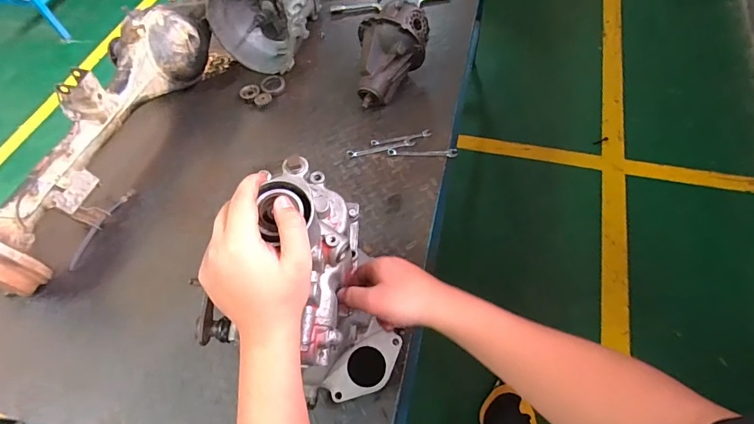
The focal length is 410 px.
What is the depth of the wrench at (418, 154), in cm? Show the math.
Edge pixels: (387, 153), (458, 153)
Actual size across the line of sight: about 18.0 cm
Apparent size = 458 - 387 = 71 px
Depth = focal length * actual size / apparent size = 410 * 18.0 / 71 = 103.9 cm
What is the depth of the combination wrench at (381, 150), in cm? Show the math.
Edge pixels: (347, 155), (416, 141)
Actual size across the line of sight: about 18.2 cm
Apparent size = sqrt((416 - 347)^2 + (155 - 141)^2) = 70 px
Depth = focal length * actual size / apparent size = 410 * 18.2 / 70 = 106.6 cm
